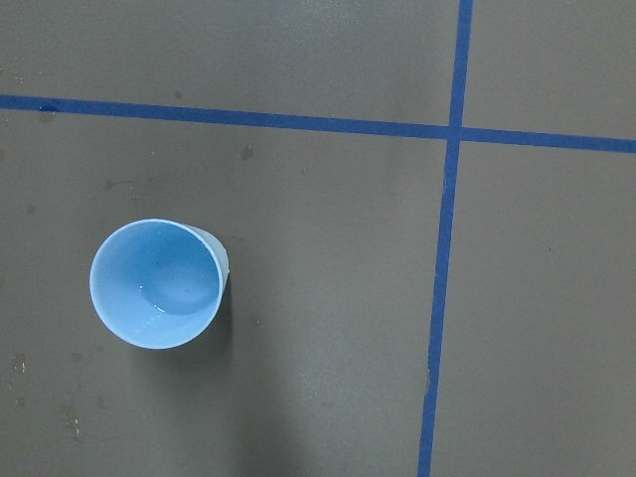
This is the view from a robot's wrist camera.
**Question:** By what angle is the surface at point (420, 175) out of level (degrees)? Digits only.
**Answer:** 0

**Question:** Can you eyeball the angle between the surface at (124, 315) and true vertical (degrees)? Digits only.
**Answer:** 2

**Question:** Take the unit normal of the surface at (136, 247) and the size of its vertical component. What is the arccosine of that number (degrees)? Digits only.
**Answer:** 83

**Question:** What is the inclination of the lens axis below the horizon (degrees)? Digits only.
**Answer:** 85

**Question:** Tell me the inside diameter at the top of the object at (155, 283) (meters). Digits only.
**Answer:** 0.072

